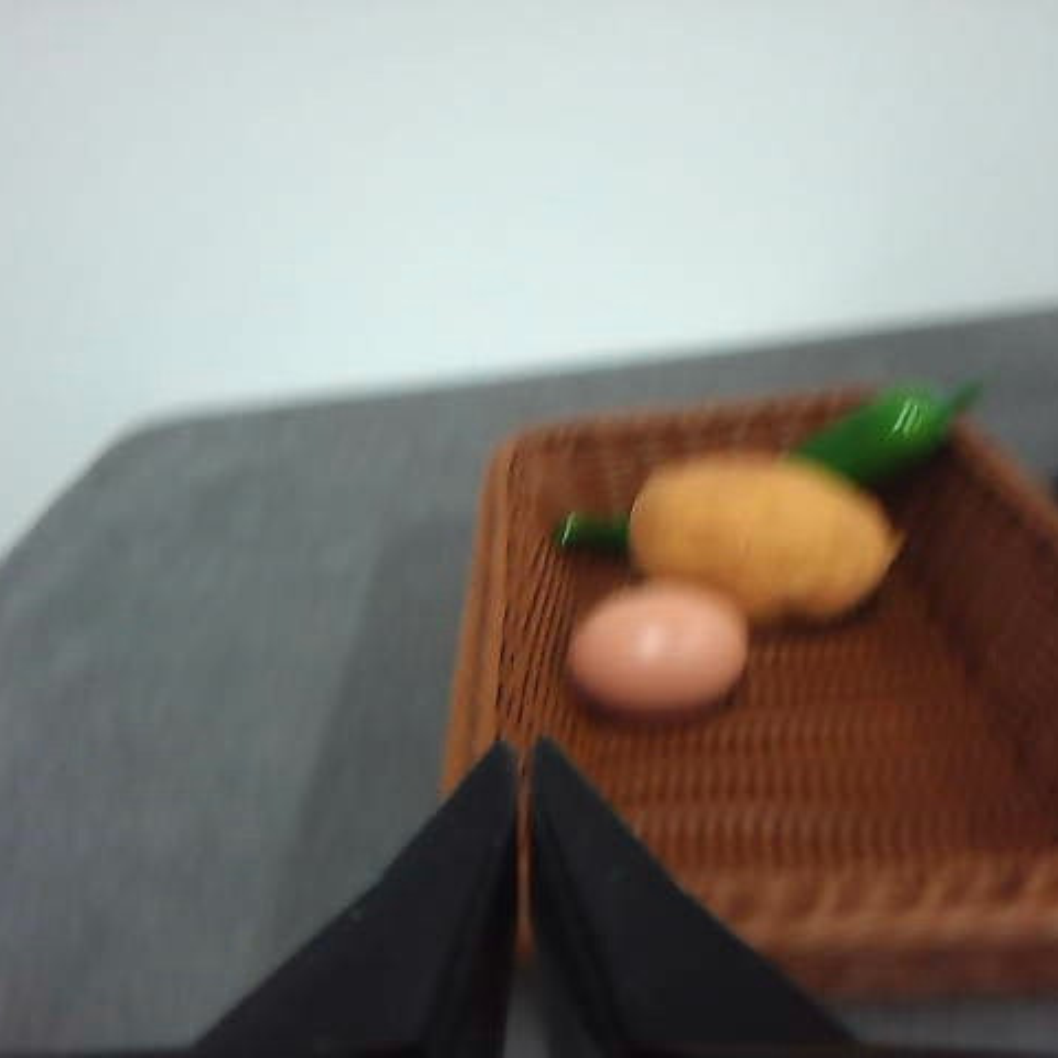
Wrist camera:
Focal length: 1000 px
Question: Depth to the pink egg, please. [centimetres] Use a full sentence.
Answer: The photo places the pink egg at a depth of 31.8 centimeters.

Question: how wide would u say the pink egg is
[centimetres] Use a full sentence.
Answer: Edge to edge, the pink egg spans 5.8 centimeters.

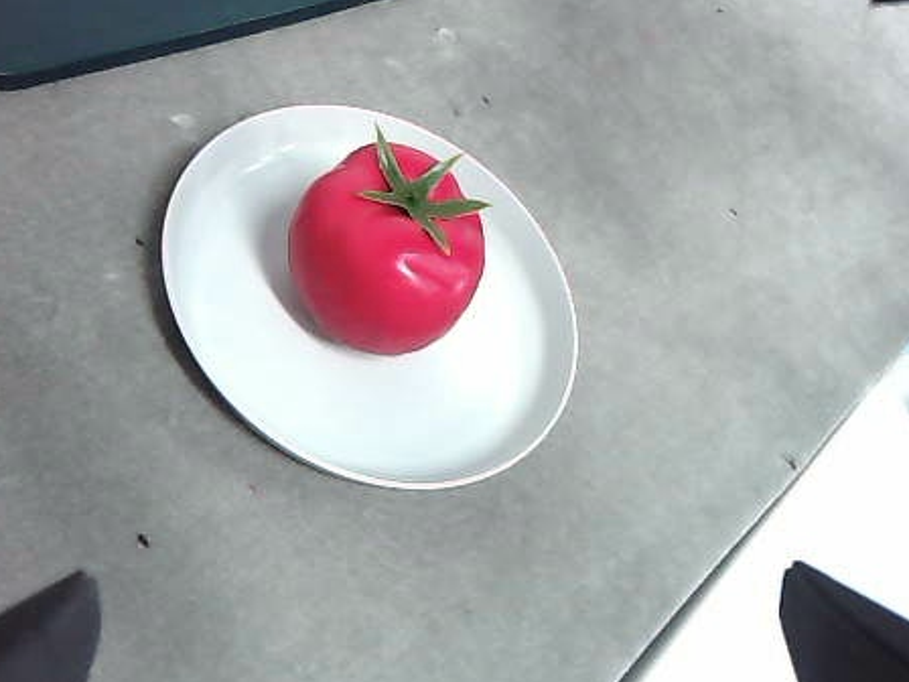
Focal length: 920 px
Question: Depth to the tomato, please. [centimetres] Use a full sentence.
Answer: The photo places the tomato at a depth of 34.5 centimeters.

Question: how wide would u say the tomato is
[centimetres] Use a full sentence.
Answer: Edge to edge, the tomato spans 7.5 centimeters.

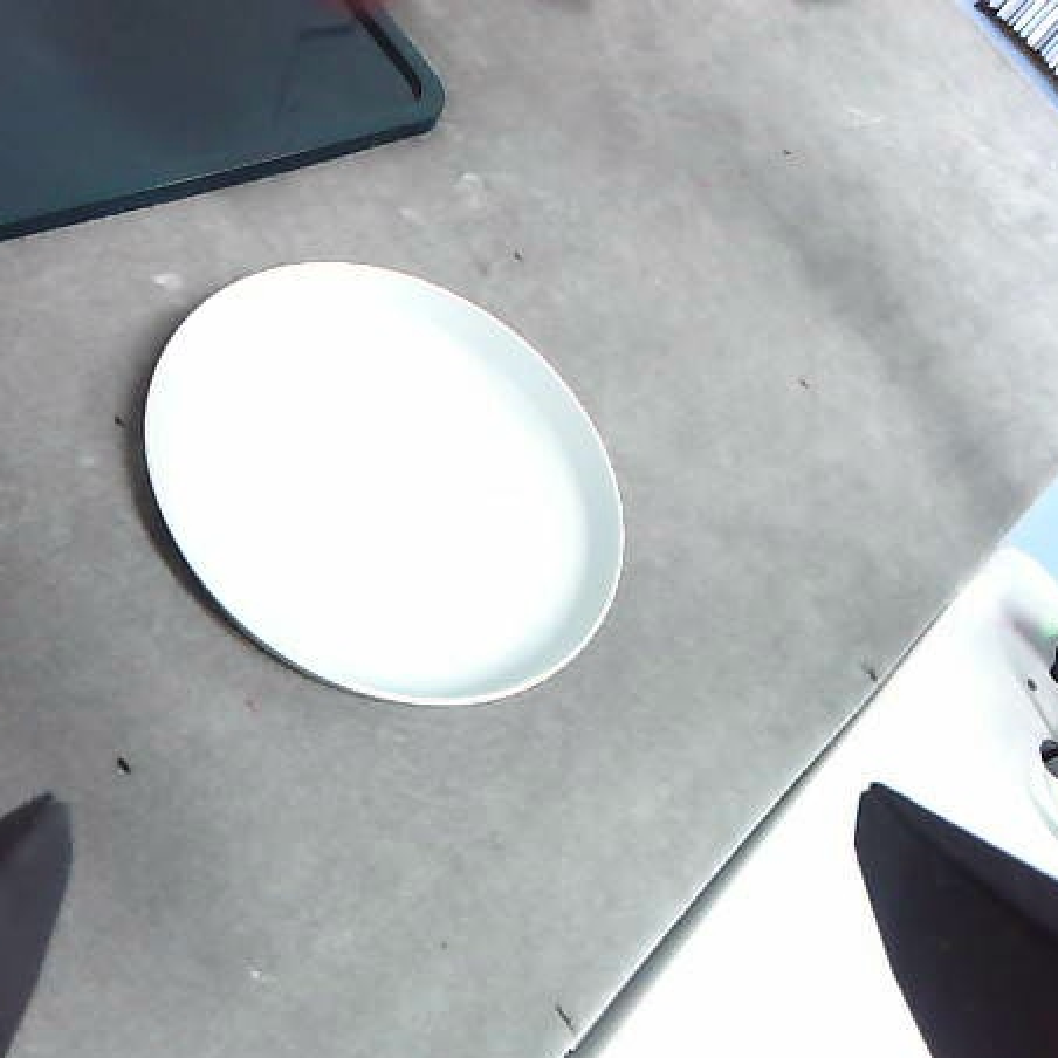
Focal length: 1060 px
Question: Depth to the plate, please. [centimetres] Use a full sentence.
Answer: The photo places the plate at a depth of 40.4 centimeters.

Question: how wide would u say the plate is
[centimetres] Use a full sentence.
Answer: Edge to edge, the plate spans 18.7 centimeters.

